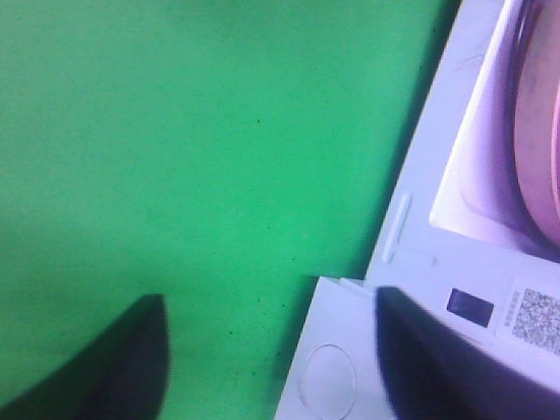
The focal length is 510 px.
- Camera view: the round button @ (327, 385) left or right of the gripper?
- Right.
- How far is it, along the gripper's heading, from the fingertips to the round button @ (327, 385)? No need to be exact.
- Approximately 9 centimeters.
